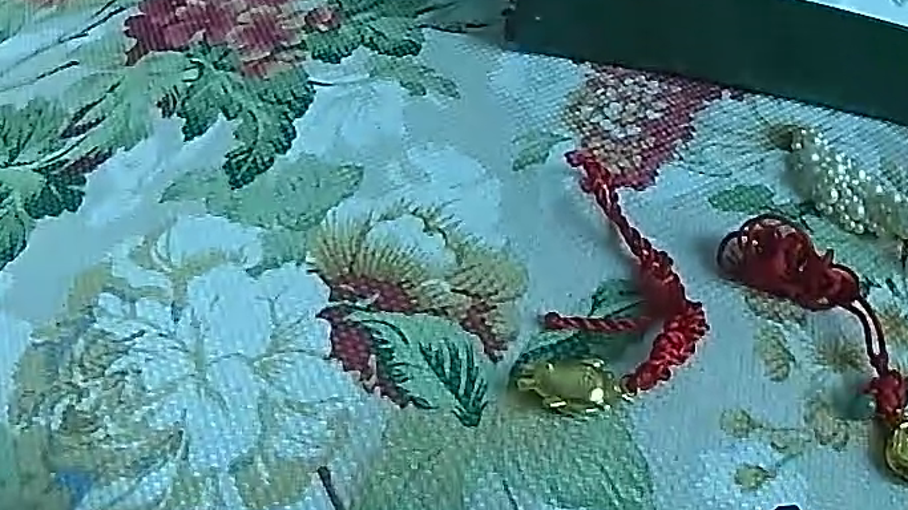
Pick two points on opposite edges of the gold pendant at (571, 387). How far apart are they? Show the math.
Physical size ~ 2.2 cm
Opposite edges: (515, 387), (620, 387)
Size in pixels = 620 - 515 = 105 px
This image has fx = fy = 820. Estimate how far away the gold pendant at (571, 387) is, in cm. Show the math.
Depth = focal length * physical size / size in pixels = 820 * 2.2 / 105 = 17.2 cm
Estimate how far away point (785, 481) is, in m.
0.16
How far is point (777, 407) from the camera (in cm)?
17.1
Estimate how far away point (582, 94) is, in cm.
22.8
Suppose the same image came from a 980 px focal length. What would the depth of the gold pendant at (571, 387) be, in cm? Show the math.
Depth = focal length * physical size / size in pixels = 980 * 2.2 / 105 = 20.5 cm
